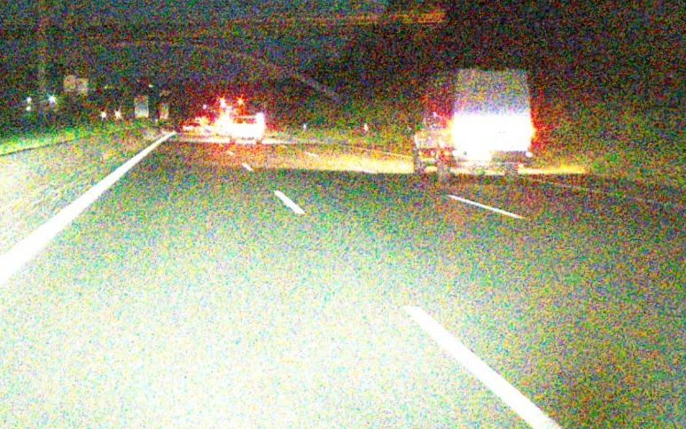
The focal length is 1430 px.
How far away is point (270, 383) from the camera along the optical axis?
8.30 metres

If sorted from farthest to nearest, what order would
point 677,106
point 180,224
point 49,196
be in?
1. point 677,106
2. point 49,196
3. point 180,224

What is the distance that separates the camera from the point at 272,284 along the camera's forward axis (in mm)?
12907

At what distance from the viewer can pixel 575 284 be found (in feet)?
44.3

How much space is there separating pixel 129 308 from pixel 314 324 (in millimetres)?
1587

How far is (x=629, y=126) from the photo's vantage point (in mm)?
50836

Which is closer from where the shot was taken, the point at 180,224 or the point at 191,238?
the point at 191,238

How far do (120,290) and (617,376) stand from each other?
5075mm

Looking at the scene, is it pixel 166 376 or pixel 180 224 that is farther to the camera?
pixel 180 224

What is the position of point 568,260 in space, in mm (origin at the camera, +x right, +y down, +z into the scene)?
(2417, 460, 15779)

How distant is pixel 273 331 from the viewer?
33.1 feet

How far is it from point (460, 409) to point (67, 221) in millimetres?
13090

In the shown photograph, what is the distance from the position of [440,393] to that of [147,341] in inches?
98.6

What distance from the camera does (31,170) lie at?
2721 centimetres

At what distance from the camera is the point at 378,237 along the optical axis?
60.2 ft

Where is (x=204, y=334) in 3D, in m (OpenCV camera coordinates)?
(-0.97, 0.80, 10.03)

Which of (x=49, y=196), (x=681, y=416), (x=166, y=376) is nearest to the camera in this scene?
(x=681, y=416)

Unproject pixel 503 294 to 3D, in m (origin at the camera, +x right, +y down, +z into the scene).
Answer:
(1.36, 0.65, 12.50)

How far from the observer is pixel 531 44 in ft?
241

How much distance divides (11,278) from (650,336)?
5836 millimetres

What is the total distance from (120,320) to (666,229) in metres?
11.7

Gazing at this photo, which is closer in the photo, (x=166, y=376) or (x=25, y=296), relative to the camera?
(x=166, y=376)

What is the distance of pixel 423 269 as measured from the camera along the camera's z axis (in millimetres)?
14504
